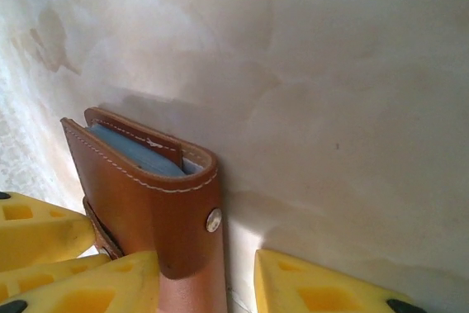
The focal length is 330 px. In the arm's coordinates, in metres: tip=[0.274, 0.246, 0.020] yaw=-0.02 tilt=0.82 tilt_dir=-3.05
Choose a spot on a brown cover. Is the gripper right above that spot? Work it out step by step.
Brown cover: at (139, 210)
Going straight down, the gripper lands at: (207, 265)
Gap right in the image ≈ -0.016 m
Gap up in the image ≈ 0.017 m
Image right, in the arm's axes = (cos(yaw), sin(yaw)) = (cos(-0.02), sin(-0.02)) = (1.000, -0.020)
Image up, in the arm's axes = (-sin(yaw), cos(yaw)) = (0.020, 1.000)
Move = gap right * image right + gap up * image up = -0.016 * (1.000, -0.020) + 0.017 * (0.020, 1.000) = (-0.016, 0.017) m
New position = tip + move = (0.274, 0.246) + (-0.016, 0.017) = (0.258, 0.263) m
Distance to move = sqrt((-0.016)^2 + 0.017^2) = 0.023 m
Lined up (within 0.02 m)? 0.023 >= 0.02, so no
